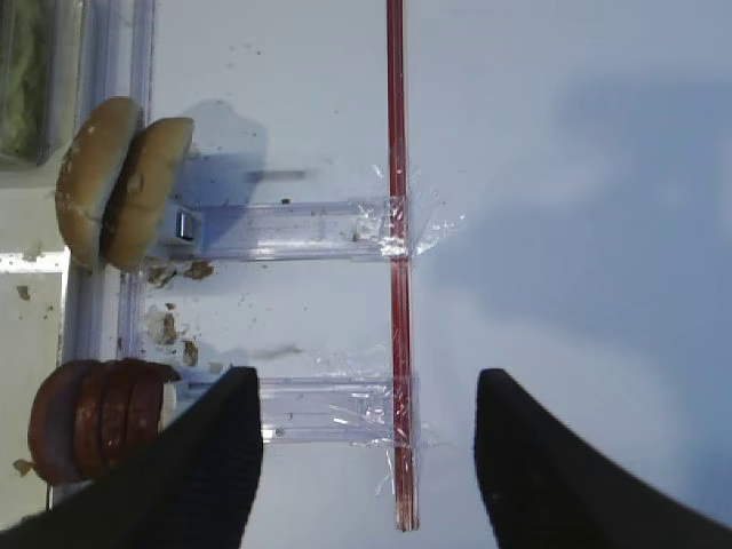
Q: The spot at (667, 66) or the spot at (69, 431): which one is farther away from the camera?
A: spot at (667, 66)
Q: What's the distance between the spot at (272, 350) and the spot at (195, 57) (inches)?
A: 8
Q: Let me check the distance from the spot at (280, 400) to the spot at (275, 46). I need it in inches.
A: 9
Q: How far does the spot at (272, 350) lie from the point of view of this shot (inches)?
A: 13
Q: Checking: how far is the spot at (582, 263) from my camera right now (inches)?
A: 13
